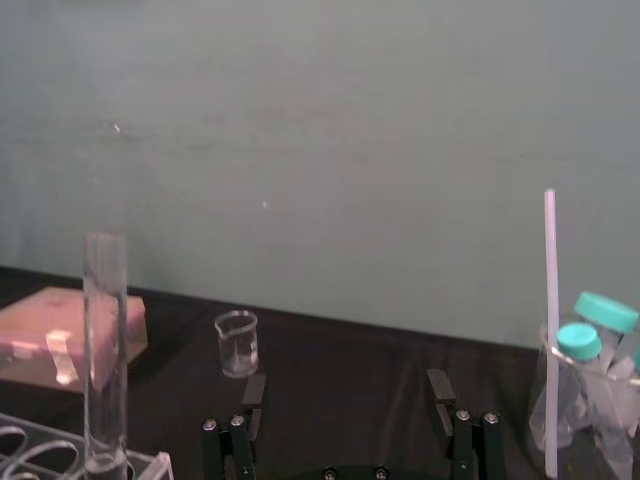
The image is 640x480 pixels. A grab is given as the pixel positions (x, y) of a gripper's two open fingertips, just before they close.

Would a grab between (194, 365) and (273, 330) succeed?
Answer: Yes

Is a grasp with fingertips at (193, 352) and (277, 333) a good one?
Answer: Yes

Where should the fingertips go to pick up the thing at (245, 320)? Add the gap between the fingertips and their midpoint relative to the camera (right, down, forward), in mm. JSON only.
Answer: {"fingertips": [[206, 352], [269, 343]], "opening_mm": 60, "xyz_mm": [-82, 97, 377]}

